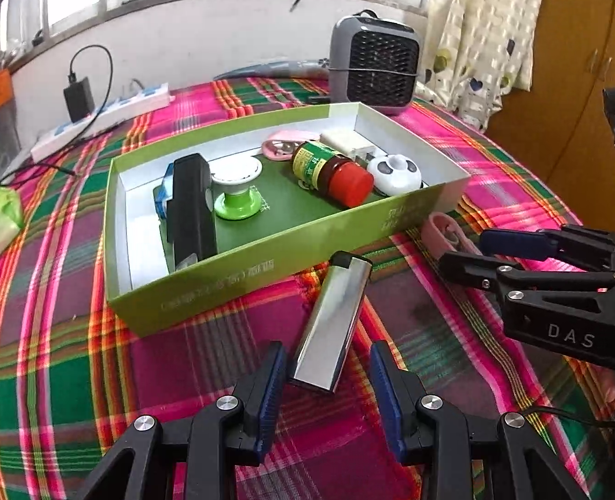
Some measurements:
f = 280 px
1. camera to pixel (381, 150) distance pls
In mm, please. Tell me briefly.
Around 261 mm.
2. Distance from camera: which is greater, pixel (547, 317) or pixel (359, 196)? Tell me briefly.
Pixel (359, 196), by depth.
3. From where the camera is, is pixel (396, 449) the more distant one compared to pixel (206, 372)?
no
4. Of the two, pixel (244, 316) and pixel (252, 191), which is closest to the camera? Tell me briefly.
Going with pixel (244, 316).
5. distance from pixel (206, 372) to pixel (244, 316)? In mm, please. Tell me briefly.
Estimated: 34 mm.
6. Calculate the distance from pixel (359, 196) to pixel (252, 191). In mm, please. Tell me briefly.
Estimated: 73 mm.
